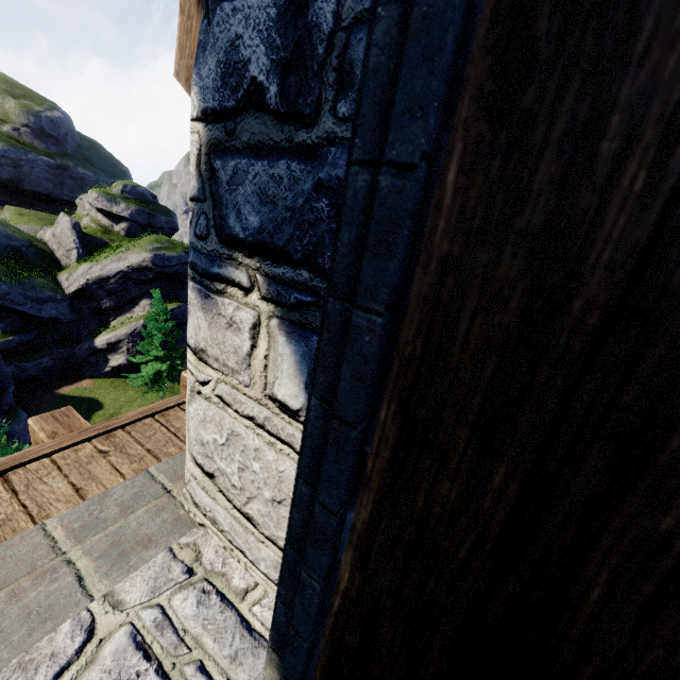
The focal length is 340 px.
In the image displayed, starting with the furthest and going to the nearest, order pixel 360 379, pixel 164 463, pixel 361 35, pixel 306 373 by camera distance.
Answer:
1. pixel 164 463
2. pixel 306 373
3. pixel 361 35
4. pixel 360 379

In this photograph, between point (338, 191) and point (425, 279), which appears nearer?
point (425, 279)

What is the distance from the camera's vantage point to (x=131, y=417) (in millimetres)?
2699

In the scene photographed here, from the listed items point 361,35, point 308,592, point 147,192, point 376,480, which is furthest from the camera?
point 147,192

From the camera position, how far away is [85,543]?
5.60 ft

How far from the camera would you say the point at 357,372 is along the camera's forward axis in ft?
1.64

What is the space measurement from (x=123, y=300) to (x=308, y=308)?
121ft

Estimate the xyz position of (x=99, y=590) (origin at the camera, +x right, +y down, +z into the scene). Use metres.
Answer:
(-1.08, 1.13, 1.53)

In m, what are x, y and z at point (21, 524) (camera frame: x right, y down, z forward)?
(-1.70, 0.98, 1.81)

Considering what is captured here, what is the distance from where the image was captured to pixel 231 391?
57.4 inches

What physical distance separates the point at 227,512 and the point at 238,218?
1.38 m

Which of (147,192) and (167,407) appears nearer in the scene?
(167,407)

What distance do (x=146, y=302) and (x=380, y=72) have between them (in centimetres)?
3625

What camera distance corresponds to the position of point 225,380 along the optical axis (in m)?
1.46

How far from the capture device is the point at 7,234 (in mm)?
30016

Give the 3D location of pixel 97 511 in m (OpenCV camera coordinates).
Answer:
(-1.34, 0.94, 1.87)

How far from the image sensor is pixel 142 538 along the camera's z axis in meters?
1.78

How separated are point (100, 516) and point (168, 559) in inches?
18.9

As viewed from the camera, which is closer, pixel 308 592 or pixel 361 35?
pixel 308 592

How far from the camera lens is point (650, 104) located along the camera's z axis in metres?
0.21

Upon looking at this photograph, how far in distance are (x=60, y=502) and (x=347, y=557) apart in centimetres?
233

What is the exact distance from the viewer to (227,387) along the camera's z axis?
1.46 meters

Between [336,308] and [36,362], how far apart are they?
40641 millimetres
